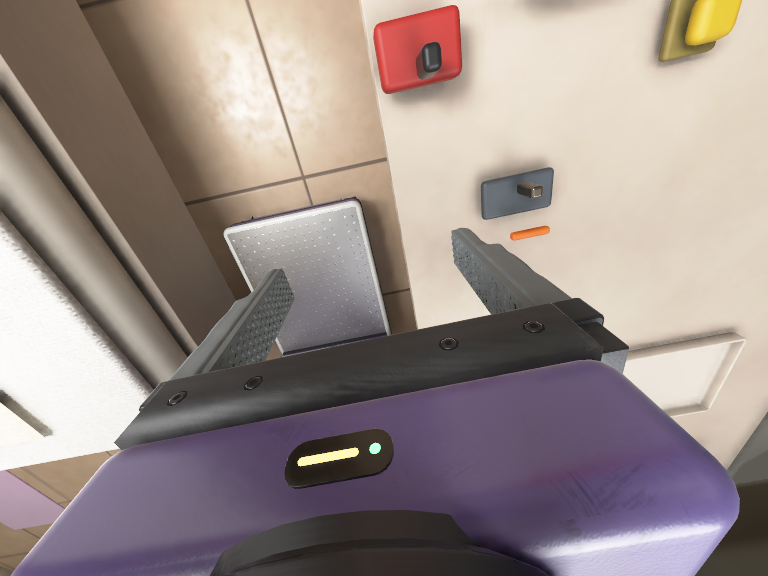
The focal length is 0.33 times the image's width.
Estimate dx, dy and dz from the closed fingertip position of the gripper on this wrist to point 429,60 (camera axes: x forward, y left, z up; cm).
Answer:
(6.9, -5.1, 19.2)

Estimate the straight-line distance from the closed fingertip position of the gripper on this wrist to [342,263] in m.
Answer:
0.93

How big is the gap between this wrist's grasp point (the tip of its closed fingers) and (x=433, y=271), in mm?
295

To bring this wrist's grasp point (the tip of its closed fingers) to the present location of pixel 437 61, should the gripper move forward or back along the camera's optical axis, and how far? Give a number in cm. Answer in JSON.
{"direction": "forward", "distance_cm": 6.9}

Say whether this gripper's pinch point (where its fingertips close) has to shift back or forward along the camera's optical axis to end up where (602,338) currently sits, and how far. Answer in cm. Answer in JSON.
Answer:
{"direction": "back", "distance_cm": 11.1}

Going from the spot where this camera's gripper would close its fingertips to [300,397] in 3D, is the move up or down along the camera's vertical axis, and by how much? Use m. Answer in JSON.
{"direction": "down", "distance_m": 0.039}

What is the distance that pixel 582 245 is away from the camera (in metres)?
0.46

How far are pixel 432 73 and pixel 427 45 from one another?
0.074 ft

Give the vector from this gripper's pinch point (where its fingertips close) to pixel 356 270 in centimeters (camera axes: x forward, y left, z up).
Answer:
(92.7, 10.0, 5.5)

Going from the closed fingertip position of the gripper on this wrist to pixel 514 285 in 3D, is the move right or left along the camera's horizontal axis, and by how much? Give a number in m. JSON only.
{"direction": "right", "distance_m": 0.059}

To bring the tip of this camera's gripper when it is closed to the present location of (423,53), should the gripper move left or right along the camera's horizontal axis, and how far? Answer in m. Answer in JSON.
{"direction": "right", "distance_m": 0.045}

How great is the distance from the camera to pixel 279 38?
0.91 m

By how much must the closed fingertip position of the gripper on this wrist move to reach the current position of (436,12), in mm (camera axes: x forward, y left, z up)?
(95, -62, 261)

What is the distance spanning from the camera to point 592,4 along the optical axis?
1.040 ft

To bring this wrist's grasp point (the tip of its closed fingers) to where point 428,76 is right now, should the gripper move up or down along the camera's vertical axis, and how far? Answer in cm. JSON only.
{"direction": "up", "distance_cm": 19.7}

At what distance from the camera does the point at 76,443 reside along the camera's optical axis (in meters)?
0.83

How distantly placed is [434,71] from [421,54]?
0.059ft

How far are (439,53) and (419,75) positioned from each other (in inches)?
1.37

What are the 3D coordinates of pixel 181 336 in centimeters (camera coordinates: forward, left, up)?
(87.9, 63.7, -15.3)

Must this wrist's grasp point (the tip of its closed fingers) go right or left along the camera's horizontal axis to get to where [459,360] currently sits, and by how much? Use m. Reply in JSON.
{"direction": "right", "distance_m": 0.027}
